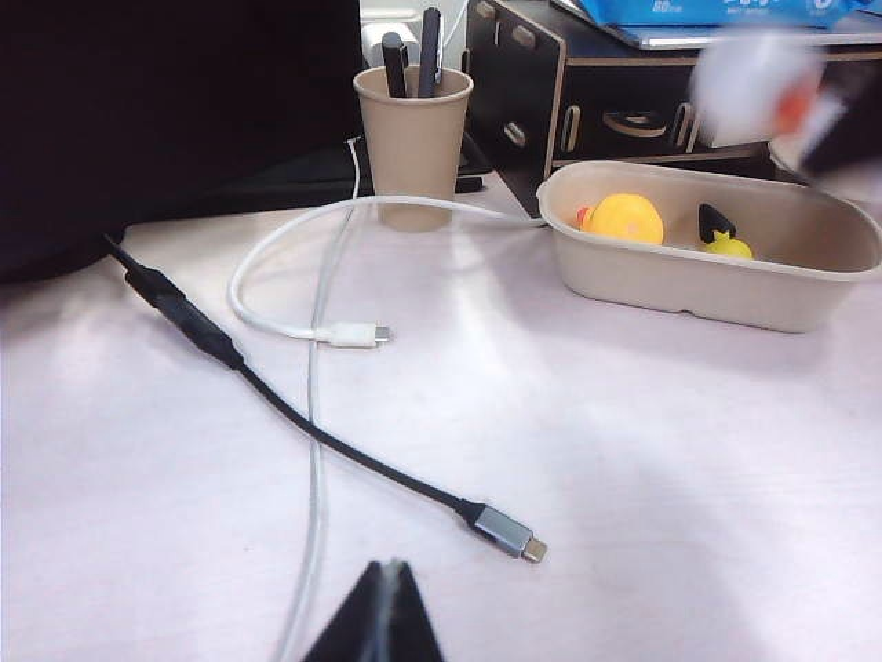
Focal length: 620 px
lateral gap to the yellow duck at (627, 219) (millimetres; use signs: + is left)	-111
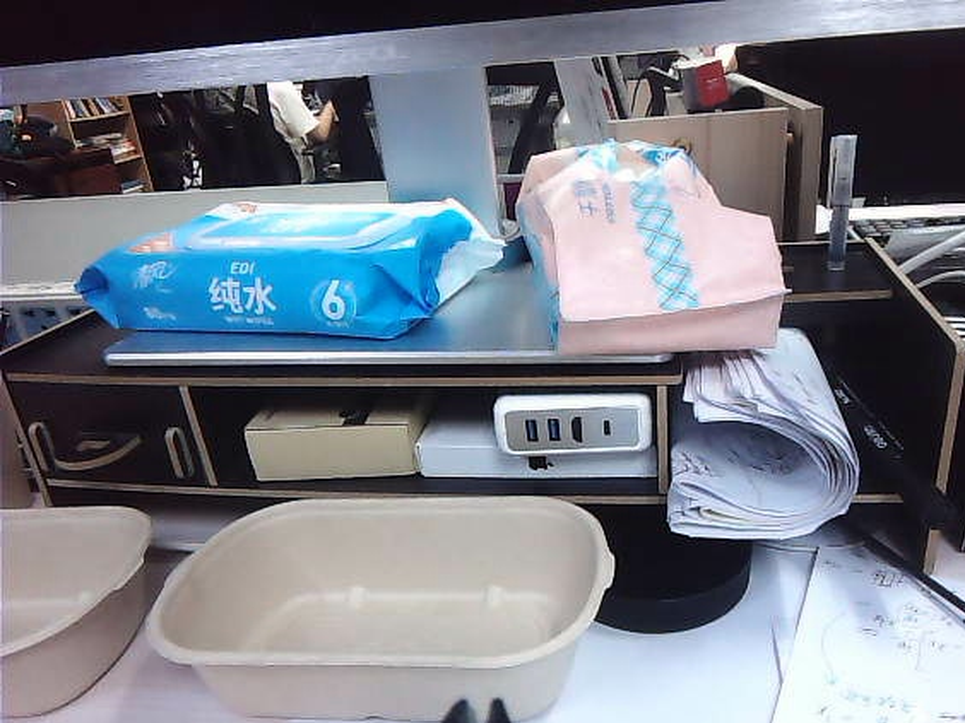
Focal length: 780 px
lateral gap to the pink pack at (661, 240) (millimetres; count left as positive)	-50
